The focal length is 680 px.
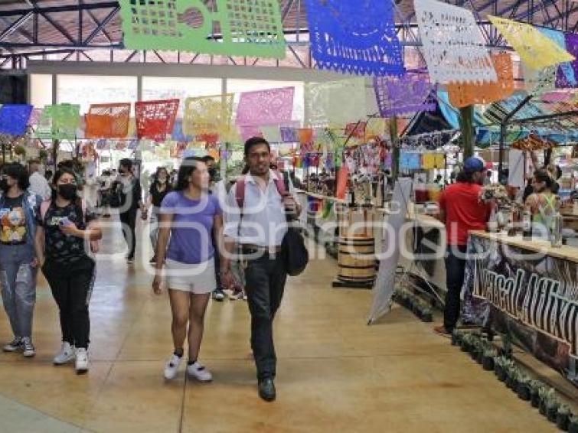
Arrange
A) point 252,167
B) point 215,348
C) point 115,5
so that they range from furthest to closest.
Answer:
point 115,5 → point 215,348 → point 252,167

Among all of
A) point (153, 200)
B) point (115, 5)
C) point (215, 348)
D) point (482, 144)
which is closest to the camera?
point (215, 348)

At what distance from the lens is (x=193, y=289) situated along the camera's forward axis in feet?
14.8

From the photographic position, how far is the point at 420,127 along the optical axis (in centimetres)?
980

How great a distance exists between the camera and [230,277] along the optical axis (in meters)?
5.41

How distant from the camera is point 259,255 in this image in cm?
441

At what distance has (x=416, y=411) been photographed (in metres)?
4.16

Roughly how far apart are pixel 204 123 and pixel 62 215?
32.3 feet

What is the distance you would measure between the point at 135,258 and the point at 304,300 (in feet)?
14.5

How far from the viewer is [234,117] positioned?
651 inches

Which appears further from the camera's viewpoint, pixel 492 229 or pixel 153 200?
pixel 153 200

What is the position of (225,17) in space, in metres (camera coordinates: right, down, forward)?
(-0.47, -1.49, 5.05)

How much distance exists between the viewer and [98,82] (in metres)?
29.7

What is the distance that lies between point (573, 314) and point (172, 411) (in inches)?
96.6

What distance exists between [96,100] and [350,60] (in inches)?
1026

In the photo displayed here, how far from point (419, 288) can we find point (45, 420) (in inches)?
190

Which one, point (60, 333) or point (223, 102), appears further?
point (223, 102)

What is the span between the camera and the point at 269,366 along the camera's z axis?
4417 millimetres

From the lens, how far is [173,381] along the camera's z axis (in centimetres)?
465

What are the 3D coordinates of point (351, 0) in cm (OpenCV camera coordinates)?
(50, -176, 550)

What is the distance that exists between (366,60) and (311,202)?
10687 mm

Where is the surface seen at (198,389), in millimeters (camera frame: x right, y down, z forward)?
(-598, 1149, 4495)

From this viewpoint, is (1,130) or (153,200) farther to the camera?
(1,130)
